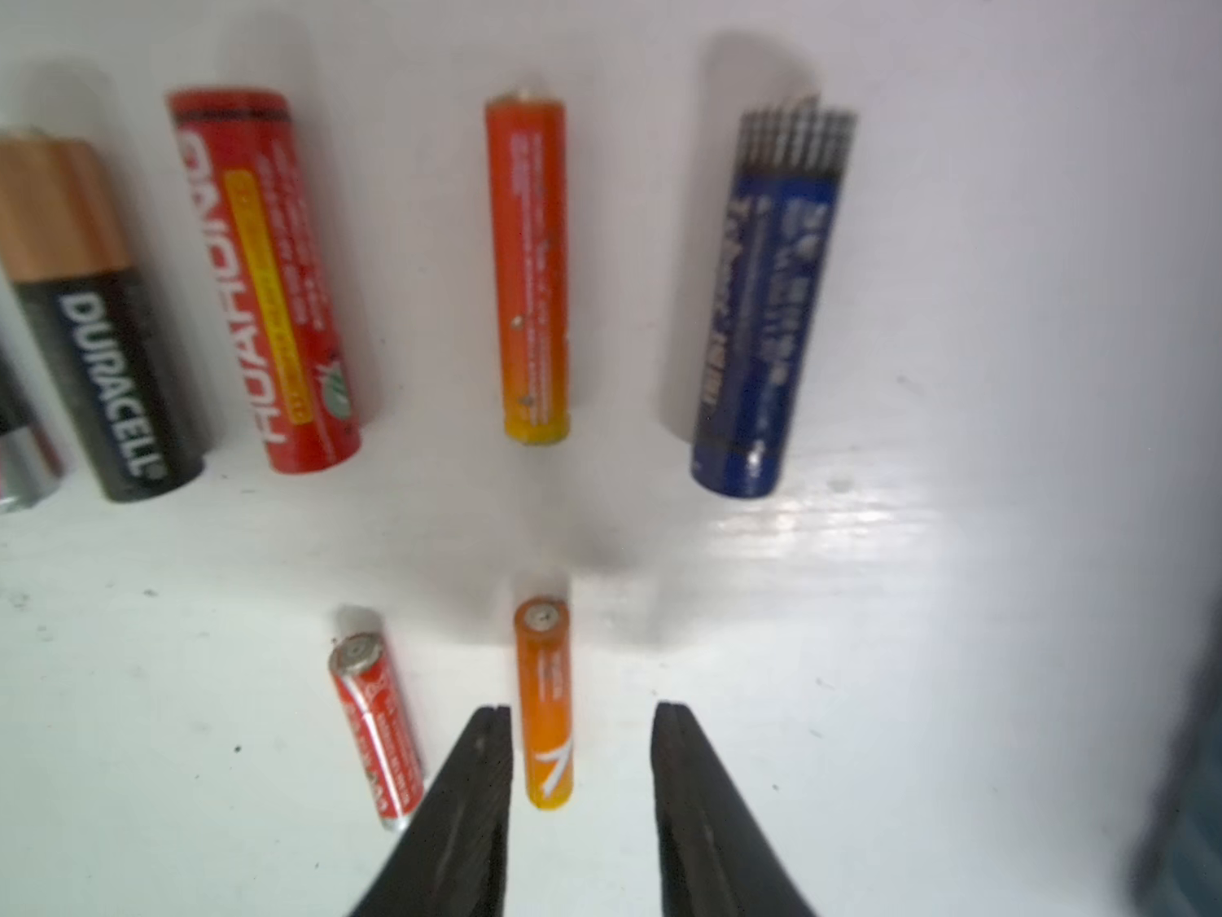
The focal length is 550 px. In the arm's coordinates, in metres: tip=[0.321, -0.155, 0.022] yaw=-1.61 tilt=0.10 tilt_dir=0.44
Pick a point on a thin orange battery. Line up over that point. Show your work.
Thin orange battery: pixel (545, 702)
Going straight down, the gripper lands at: (591, 665)
Offset right in the picture ≈ -0.008 m
Offset up in the picture ≈ 0.001 m
Picture right, in the arm's axes = (cos(yaw), sin(yaw)) = (cos(-1.61), sin(-1.61)) = (-0.039, -0.999)
Picture up, in the arm's axes = (-sin(yaw), cos(yaw)) = (0.999, -0.039)
Move = offset right * picture right + offset up * picture up = -0.008 * (-0.039, -0.999) + 0.001 * (0.999, -0.039) = (0.001, 0.008) m
New position = tip + move = (0.321, -0.155) + (0.001, 0.008) = (0.322, -0.147) m
Length of the move = sqrt(0.001^2 + 0.008^2) = 0.008 m
Lined up to begin with (within 0.02 m)? 0.008 < 0.02, so yes
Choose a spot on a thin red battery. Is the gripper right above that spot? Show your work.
Thin red battery: pixel (378, 731)
Going straight down, the gripper lands at: (591, 665)
Offset right in the picture ≈ -0.041 m
Offset up in the picture ≈ -0.010 m
Picture right, in the arm's axes = (cos(yaw), sin(yaw)) = (cos(-1.61), sin(-1.61)) = (-0.039, -0.999)
Picture up, in the arm's axes = (-sin(yaw), cos(yaw)) = (0.999, -0.039)
Move = offset right * picture right + offset up * picture up = -0.041 * (-0.039, -0.999) + (-0.010) * (0.999, -0.039) = (-0.008, 0.041) m
New position = tip + move = (0.321, -0.155) + (-0.008, 0.041) = (0.313, -0.114) m
Length of the move = sqrt((-0.008)^2 + 0.041^2) = 0.042 m
Lined up (within 0.02 m)? 0.042 >= 0.02, so no
